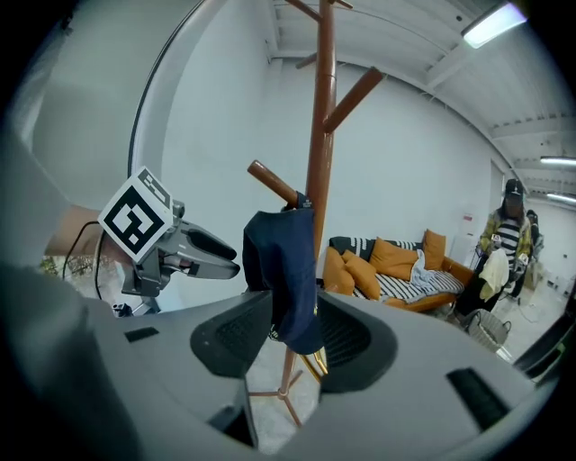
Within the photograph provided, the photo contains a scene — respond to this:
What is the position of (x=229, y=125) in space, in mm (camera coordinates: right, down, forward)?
(-390, -639, 694)

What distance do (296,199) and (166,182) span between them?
514 mm

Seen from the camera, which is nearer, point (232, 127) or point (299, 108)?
point (232, 127)

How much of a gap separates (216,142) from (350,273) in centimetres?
119.4

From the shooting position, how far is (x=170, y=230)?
0.492 ft

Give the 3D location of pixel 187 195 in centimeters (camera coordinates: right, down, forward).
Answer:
(-43.8, -13.2, 48.8)

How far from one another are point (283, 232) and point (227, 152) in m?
0.863

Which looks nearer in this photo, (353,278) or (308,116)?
(353,278)

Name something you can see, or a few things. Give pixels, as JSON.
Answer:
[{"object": "person", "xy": [509, 235]}, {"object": "cap", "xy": [283, 269]}]

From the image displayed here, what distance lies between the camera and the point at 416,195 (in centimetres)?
126.1

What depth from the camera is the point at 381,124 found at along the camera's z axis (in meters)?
1.135

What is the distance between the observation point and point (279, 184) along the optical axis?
0.476 feet

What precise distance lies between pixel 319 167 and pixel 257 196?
130.4cm

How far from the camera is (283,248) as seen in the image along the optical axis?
0.129 metres

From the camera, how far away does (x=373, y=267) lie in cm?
112.4

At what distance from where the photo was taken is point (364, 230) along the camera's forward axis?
55.68 inches

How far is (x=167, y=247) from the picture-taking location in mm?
130

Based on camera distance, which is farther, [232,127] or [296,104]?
[296,104]
